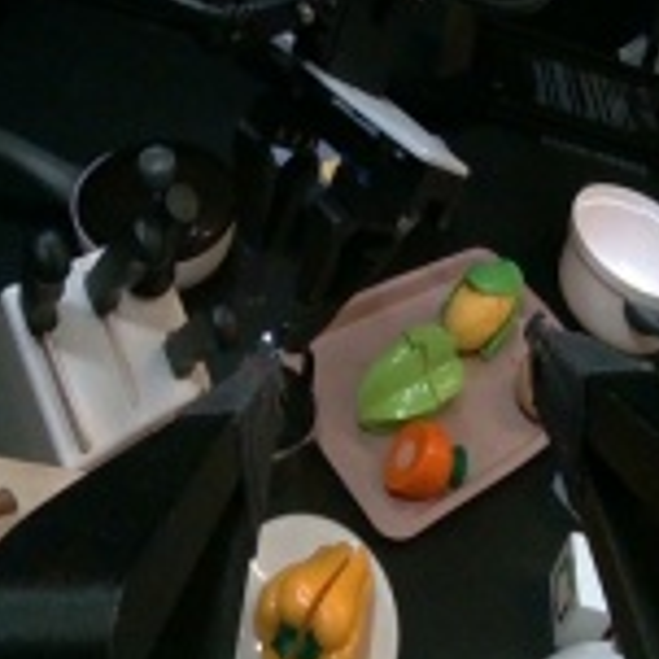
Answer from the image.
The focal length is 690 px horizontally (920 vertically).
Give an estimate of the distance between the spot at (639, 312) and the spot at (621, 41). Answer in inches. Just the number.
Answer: 16.0
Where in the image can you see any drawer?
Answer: Not visible.
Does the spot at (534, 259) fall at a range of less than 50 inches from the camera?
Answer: Yes.
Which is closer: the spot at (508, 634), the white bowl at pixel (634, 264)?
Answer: spot at (508, 634)
